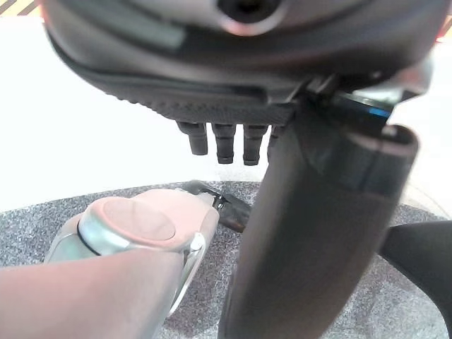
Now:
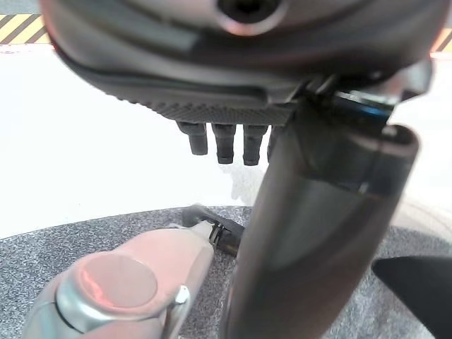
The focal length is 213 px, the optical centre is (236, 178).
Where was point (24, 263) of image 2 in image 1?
[19, 238]
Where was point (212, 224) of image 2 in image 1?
[214, 196]
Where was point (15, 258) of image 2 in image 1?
[9, 233]
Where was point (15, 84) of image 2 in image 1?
[8, 56]
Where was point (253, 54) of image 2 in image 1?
on the gripper
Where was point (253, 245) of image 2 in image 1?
on the gripper
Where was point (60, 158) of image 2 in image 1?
[56, 131]
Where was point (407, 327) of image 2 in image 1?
[399, 297]
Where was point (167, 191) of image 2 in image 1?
[166, 165]
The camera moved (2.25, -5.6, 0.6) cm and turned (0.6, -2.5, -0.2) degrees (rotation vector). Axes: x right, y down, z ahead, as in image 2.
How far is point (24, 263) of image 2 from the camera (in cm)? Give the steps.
Match in image 1: (19, 238)
Lens distortion: small
Corrected for the turn = (19, 238) rotated by (-0.6, 2.5, 0.2) degrees = (36, 237)
Shift in y = 237 - 263 = -26 px
Pixels from centre = 237 - 178 = 59 px
Depth = (focal length × move down - pixels from centre × move ahead) / shift = (213 × (-5.6) - 59 × 0.6) / (-26) = (-1192.8 - 35.4) / (-26) = -1228.2 / (-26) = 47.2 cm
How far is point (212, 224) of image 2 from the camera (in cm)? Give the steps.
Match in image 1: (214, 196)
Lens distortion: small
Corrected for the turn = (214, 196) rotated by (-0.6, 2.5, 0.2) degrees = (223, 198)
Shift in y = 198 - 224 = -26 px
Pixels from centre = 198 - 178 = 20 px
Depth = (focal length × move down - pixels from centre × move ahead) / shift = (213 × (-5.6) - 20 × 0.6) / (-26) = (-1192.8 - 12) / (-26) = -1204.8 / (-26) = 46.3 cm
